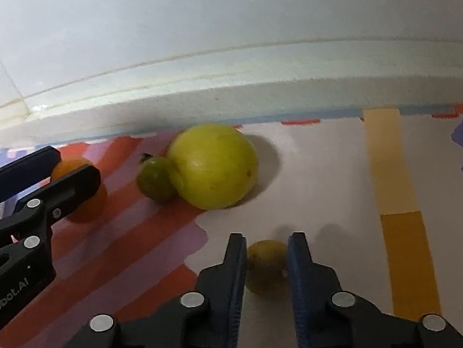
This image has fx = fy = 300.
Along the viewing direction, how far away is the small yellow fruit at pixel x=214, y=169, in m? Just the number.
0.149
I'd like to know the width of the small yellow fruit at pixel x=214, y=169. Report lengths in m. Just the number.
0.048
